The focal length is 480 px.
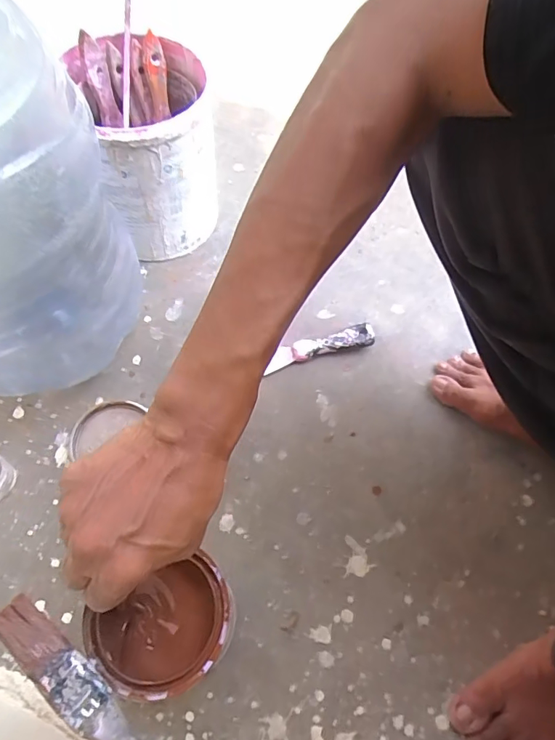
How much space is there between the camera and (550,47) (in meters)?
0.199

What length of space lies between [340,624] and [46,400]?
0.395 m

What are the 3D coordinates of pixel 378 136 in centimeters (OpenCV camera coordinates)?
(5.2, -12.1, 24.8)

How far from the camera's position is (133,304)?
52.1 cm

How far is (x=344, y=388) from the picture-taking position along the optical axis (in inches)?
22.39

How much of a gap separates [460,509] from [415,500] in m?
0.048

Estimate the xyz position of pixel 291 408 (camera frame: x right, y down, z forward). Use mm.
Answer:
(16, 44, 555)

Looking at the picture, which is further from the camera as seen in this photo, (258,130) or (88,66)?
(258,130)

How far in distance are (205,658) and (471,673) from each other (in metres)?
0.264

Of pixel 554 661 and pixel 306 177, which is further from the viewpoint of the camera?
pixel 554 661

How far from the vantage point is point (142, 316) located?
1.963 feet

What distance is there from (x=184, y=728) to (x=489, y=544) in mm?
339

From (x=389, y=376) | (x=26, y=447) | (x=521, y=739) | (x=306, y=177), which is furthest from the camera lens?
(x=389, y=376)

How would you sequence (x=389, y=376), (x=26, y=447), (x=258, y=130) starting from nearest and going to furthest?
1. (x=26, y=447)
2. (x=389, y=376)
3. (x=258, y=130)

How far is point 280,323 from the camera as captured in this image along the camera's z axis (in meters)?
0.268

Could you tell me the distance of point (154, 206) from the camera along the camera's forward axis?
0.558 meters

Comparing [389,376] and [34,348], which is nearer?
[34,348]

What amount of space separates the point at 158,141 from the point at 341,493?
412 mm

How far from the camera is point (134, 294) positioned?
519mm

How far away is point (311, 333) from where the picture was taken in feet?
1.983

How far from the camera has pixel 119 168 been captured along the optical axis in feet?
1.666

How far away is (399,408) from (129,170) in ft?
1.310

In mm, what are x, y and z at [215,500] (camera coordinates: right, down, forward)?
(-37, 77, 281)
